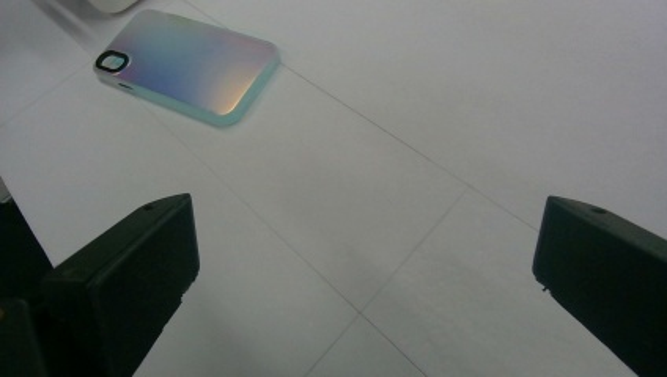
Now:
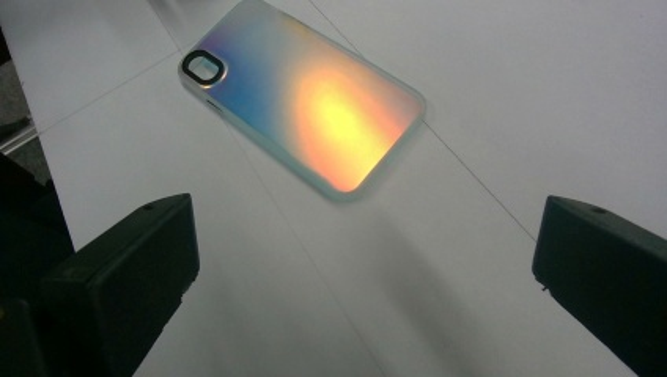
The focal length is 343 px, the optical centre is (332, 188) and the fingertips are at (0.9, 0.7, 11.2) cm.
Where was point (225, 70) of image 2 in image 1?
[130, 59]
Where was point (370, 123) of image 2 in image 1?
[238, 68]
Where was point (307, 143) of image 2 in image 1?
[194, 91]
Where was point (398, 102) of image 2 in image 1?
[257, 51]
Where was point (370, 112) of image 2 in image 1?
[237, 61]
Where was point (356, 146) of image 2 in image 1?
[229, 85]
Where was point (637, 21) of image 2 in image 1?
out of view
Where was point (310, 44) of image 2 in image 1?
[191, 29]
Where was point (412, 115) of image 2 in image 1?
[269, 57]
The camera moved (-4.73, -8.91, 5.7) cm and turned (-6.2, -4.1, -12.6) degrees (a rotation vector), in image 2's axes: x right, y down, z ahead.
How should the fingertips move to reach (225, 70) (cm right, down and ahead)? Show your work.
In image 1: (130, 59)
Lens distortion: small
Without the rotation = (130, 59) rotated by (6.2, 4.1, 12.6) degrees = (189, -19)
Disparity in y = -19 − 70 = -89 px
Pixels from centre = -19 − 188 = -207 px
Depth = (focal length × move down − pixels from centre × move ahead) / disparity = (343 × (-8.91) − (-207) × 5.7) / (-89) = (-3056.13 − (-1179.9)) / (-89) = -1876.23 / (-89) = 21.1 cm
Right of the camera = (x − centre x) × depth / focal length = (225 − 332) × 21.1 / 343 = -6.6 cm
Down from the camera = (y − centre y) × depth / focal length = (70 − 188) × 21.1 / 343 = -7.3 cm
From the fingertips = (right, down, depth) − fingertips = (-6.6, -7.3, 21.1) − (0.9, 0.7, 11.2) = (-7.5, -8.0, 9.9) cm
Is that point where the fingertips would close? no
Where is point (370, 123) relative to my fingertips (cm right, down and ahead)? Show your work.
In image 1: (238, 68)
Lens distortion: small
Without the rotation = (238, 68) rotated by (6.2, 4.1, 12.6) degrees = (293, 11)
Disparity in y = 11 − 123 = -112 px
Pixels from centre = 11 − 188 = -177 px
Depth = (focal length × move down − pixels from centre × move ahead) / disparity = (343 × (-8.91) − (-177) × 5.7) / (-112) = (-3056.13 − (-1008.9)) / (-112) = -2047.23 / (-112) = 18.3 cm
Right of the camera = (x − centre x) × depth / focal length = (370 − 332) × 18.3 / 343 = 2.0 cm
Down from the camera = (y − centre y) × depth / focal length = (123 − 188) × 18.3 / 343 = -3.5 cm
From the fingertips = (right, down, depth) − fingertips = (2.0, -3.5, 18.3) − (0.9, 0.7, 11.2) = (1.1, -4.2, 7.1) cm
Is that point where the fingertips would close? no
